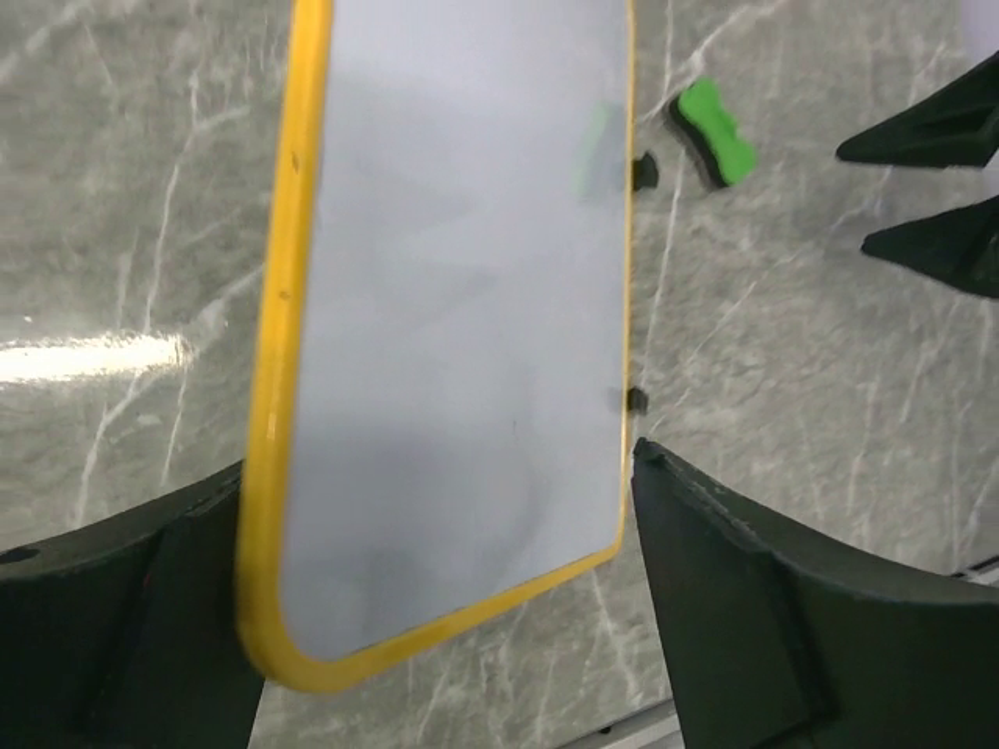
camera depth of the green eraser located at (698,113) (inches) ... 16
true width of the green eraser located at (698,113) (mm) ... 34
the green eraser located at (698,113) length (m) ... 0.07
